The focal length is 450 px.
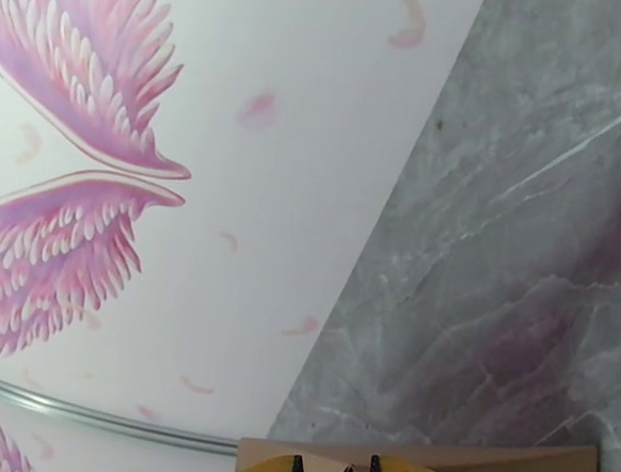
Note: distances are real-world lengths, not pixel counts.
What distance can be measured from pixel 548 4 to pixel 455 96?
0.173 meters

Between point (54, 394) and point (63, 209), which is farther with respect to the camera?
point (54, 394)

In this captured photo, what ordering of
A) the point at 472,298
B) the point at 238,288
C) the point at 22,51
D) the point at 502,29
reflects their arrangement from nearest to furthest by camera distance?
1. the point at 472,298
2. the point at 502,29
3. the point at 22,51
4. the point at 238,288

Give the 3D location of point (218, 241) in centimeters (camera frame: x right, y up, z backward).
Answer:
(-13.2, -0.8, -63.8)

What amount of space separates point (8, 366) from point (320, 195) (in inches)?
30.81

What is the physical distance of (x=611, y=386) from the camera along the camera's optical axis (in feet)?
0.675

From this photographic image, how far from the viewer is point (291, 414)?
786 mm

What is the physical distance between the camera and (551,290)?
281mm

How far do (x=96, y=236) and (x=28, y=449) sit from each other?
554 millimetres

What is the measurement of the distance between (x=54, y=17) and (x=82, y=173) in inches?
8.84

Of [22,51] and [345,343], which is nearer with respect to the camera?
[22,51]

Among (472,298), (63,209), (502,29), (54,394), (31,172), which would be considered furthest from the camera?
(54,394)

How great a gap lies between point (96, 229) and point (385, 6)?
0.499 m

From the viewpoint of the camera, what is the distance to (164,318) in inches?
28.21

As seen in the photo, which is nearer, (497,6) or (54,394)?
(497,6)

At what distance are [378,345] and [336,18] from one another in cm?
38.9

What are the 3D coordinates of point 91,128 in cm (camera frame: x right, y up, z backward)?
(-29.1, 14.2, -52.9)

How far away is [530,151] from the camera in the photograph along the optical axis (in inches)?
13.28

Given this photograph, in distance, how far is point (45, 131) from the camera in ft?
1.718

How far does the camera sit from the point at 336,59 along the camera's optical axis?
503mm

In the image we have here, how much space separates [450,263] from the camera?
0.422 metres

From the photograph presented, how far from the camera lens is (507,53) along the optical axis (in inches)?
15.55

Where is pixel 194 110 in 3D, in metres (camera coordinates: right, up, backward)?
(-0.144, 0.155, -0.530)
